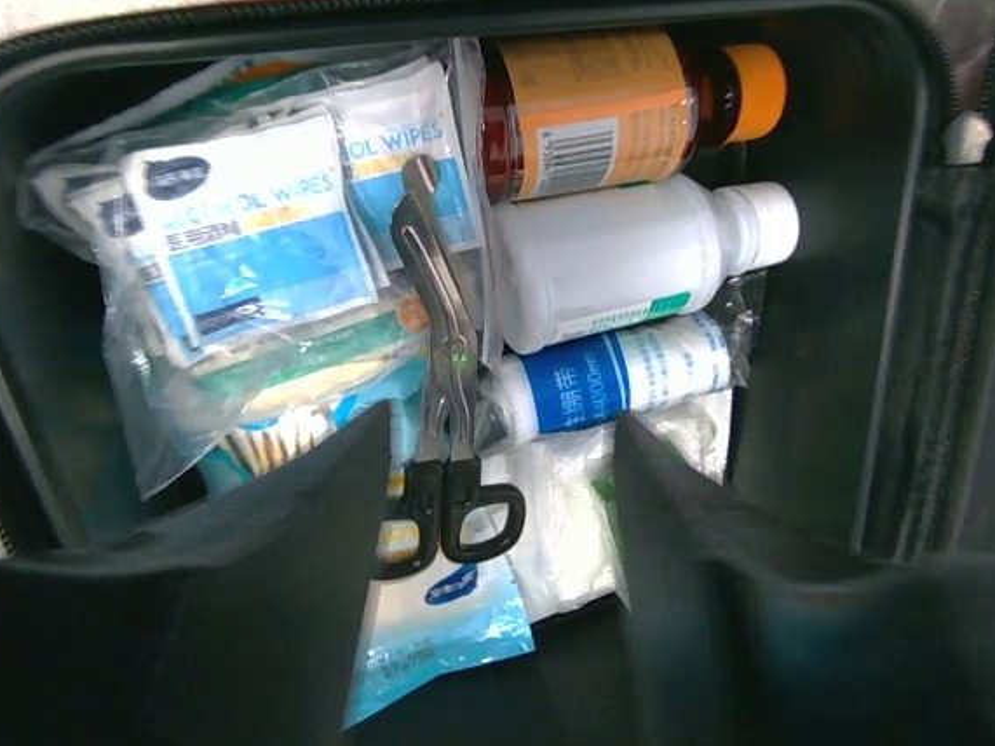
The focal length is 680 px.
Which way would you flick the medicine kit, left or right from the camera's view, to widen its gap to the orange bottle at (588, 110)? left
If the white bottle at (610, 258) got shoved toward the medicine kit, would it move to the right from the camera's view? no
